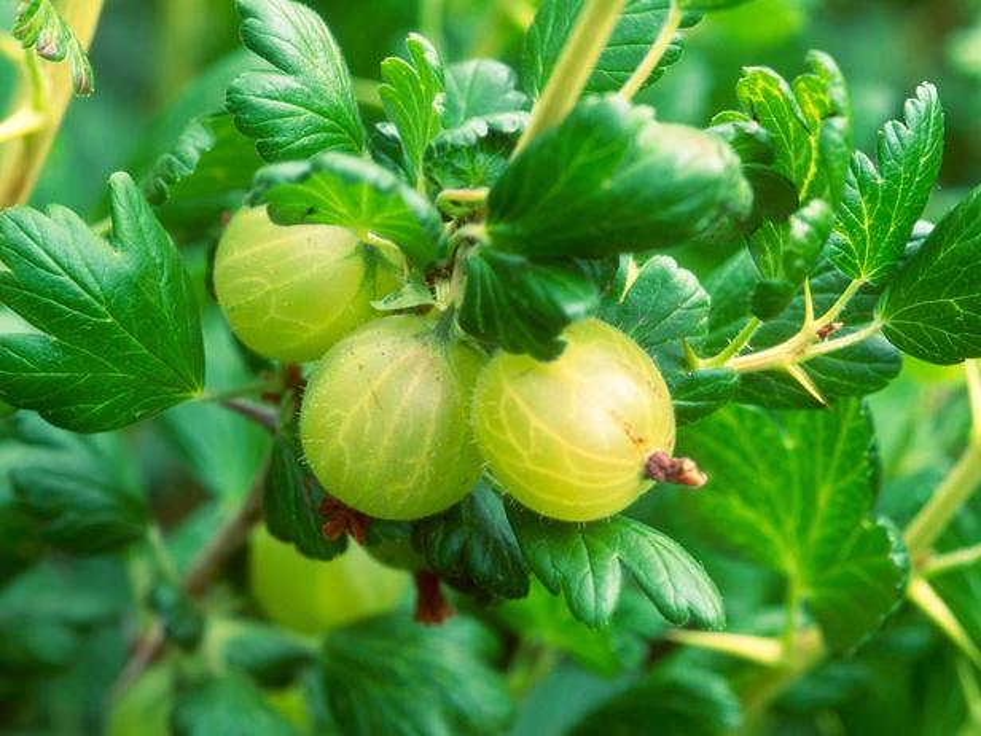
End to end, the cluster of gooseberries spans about 4.4 centimeters.
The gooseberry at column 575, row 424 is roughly 1.7 centimeters across.
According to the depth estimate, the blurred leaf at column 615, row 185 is 17.5 centimeters from the camera.
